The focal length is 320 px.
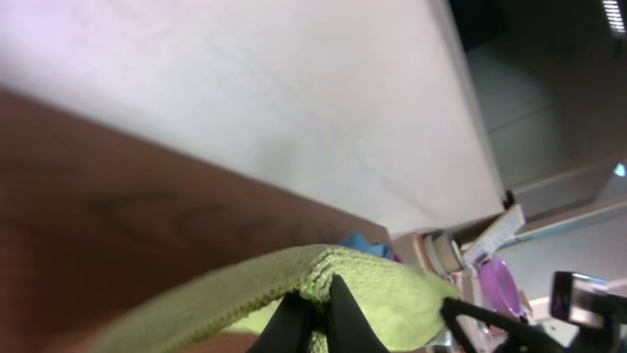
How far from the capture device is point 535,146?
3.385ft

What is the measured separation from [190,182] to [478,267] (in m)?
1.657

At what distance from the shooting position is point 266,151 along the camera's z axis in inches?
21.15

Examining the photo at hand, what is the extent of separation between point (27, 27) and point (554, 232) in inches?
139.74

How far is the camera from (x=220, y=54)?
364mm

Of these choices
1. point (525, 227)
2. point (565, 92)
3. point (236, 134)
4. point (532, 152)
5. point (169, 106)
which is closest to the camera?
point (169, 106)

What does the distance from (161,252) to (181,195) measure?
0.083m

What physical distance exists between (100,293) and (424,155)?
0.682m

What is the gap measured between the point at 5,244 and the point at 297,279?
287 mm

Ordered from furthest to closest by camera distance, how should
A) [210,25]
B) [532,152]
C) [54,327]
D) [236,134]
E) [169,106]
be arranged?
[532,152] → [236,134] → [169,106] → [210,25] → [54,327]

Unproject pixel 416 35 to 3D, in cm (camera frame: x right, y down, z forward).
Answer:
(14.0, -19.7, 44.1)

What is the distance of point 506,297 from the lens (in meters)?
1.631

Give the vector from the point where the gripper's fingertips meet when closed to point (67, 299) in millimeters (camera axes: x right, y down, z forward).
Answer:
(-206, 68, 167)

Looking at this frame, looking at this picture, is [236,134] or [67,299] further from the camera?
[236,134]

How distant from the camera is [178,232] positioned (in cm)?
38.1

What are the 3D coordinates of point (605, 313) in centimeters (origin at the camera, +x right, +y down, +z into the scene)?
(22.5, 10.6, 24.4)

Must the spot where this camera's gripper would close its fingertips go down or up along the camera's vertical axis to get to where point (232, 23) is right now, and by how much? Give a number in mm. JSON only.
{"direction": "up", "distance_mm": 198}

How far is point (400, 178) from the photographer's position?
829mm

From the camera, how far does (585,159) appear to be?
1.258m

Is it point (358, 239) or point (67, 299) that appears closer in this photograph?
point (67, 299)

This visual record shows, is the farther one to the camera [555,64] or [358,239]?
[555,64]

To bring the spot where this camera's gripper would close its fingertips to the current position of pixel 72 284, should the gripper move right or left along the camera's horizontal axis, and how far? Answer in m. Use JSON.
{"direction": "left", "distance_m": 0.207}

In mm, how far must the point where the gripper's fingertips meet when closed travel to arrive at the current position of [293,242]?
493

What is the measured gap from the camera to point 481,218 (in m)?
1.502

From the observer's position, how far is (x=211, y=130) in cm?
45.4

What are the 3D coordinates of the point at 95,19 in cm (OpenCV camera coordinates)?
(-20.4, -14.6, 29.1)

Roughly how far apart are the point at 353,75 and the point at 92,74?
1.047 feet
